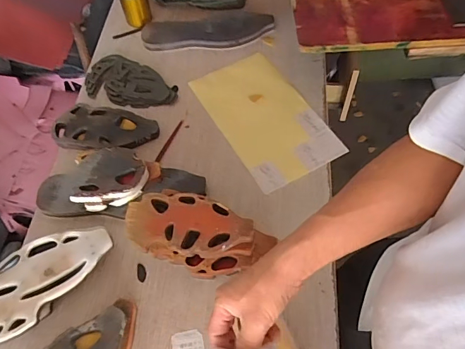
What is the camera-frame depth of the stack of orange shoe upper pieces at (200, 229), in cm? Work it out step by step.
Edges: (130, 203), (257, 260)
Actual size parallel to the image plane ~ 23.8 cm
Size in pixels = sqrt((257 - 130)**2 + (260 - 203)**2) = 139 px
Focal length ~ 410 px
Distance from the camera = focal length * actual size / size in pixels = 410 * 23.8 / 139 = 70.2 cm
